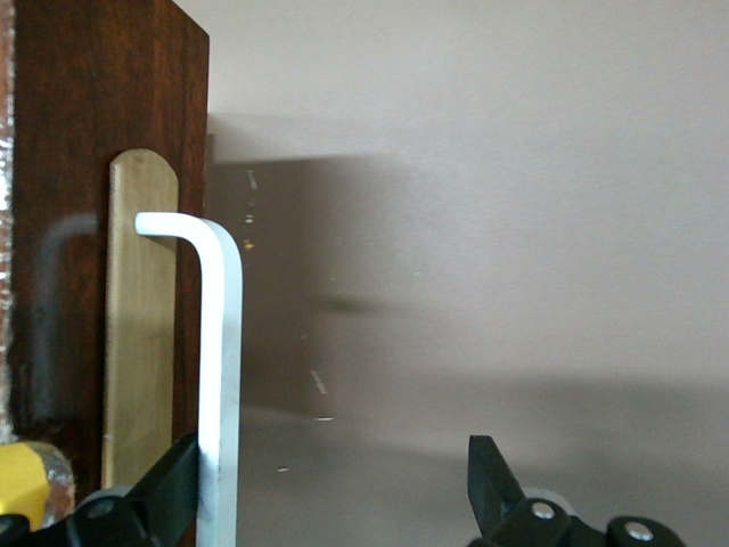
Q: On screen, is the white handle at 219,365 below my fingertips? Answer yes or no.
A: No
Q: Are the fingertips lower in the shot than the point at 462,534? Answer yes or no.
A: No
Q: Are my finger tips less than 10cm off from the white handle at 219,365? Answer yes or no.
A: Yes
